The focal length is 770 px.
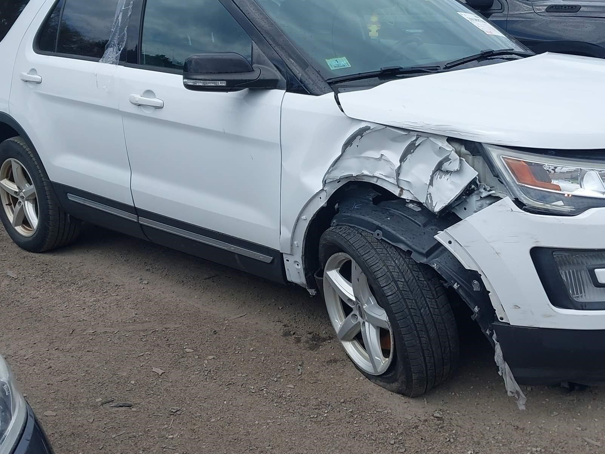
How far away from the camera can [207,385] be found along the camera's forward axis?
3.60 meters

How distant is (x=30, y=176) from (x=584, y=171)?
370 cm

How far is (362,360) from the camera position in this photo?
348cm

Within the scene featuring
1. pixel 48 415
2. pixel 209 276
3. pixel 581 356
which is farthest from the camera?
pixel 209 276

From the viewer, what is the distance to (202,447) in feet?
10.3

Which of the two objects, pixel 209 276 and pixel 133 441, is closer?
pixel 133 441

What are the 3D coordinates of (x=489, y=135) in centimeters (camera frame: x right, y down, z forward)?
(69, -33, 279)

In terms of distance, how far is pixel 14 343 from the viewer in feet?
13.6

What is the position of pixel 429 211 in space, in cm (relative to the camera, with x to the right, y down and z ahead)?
(50, -6, 303)

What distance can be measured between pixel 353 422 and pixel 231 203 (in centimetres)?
122

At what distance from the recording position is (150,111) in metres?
4.05

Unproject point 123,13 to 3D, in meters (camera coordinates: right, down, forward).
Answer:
(-1.00, -1.19, 4.32)

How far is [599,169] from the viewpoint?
2723 millimetres

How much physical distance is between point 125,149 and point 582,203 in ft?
8.38

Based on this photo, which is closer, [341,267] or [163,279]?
[341,267]

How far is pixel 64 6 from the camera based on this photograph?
4788mm

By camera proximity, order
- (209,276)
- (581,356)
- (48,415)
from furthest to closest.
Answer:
1. (209,276)
2. (48,415)
3. (581,356)

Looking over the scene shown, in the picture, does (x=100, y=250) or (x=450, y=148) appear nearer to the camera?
(x=450, y=148)

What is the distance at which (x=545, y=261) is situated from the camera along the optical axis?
2732 mm

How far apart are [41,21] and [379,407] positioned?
326 cm

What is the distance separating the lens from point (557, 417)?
313cm

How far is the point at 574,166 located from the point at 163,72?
221cm

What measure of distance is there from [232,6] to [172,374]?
1775 millimetres
